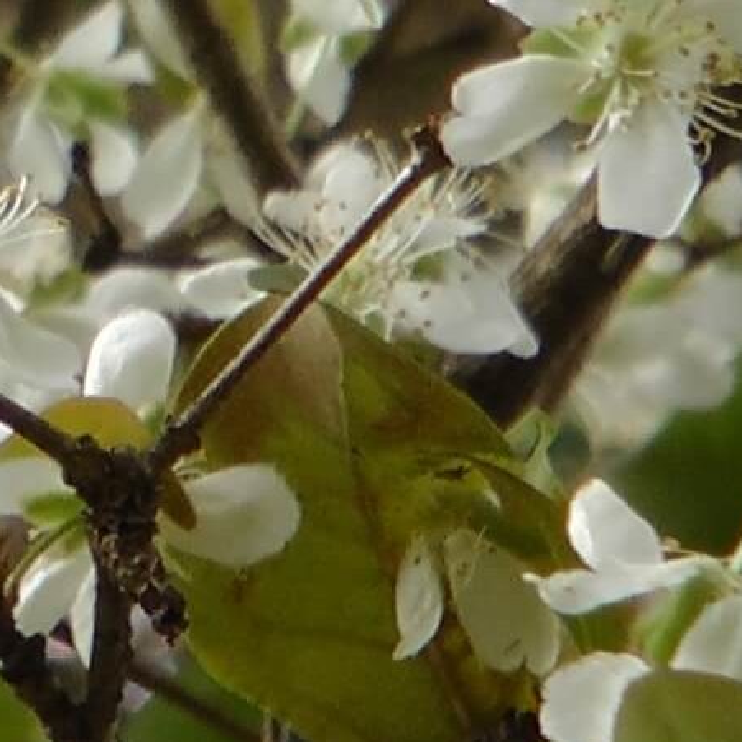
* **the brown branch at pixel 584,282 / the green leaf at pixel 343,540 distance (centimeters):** 5
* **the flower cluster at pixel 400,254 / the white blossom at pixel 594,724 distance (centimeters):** 5
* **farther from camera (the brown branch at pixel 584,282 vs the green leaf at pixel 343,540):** brown branch
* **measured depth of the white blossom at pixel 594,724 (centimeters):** 21
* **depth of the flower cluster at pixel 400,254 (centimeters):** 26
